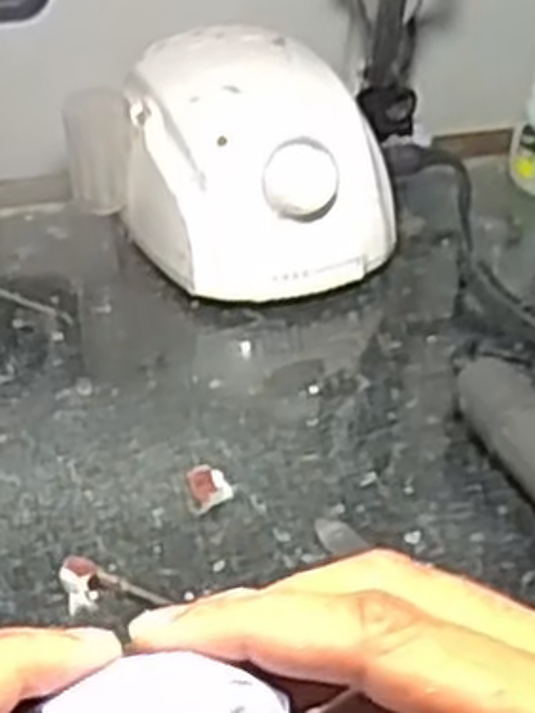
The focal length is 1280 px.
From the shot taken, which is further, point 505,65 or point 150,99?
point 505,65

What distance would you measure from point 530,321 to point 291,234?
0.11 m

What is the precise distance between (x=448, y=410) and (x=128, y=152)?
0.20m

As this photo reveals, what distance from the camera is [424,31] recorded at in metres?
0.73

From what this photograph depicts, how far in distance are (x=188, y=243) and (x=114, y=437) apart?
0.354ft

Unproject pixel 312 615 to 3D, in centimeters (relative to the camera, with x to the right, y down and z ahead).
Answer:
(0.9, 4.9, 24.2)

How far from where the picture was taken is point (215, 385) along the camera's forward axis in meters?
0.54

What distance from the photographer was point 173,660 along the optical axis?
0.796 ft

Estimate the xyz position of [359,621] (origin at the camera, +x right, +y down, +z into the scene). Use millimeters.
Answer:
(17, 50, 239)

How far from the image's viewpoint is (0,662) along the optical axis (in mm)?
226

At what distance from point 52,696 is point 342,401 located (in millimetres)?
307

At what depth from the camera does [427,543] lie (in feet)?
1.51

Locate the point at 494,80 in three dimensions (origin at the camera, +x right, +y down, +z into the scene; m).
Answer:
(0.122, -0.149, 0.744)

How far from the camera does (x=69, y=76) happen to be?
0.68 metres

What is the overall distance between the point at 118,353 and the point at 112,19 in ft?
0.68

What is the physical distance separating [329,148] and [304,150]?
0.037 feet

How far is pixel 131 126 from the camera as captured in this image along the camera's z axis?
601 millimetres

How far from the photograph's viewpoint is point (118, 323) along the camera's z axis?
579 millimetres

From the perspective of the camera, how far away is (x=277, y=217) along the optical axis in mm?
567
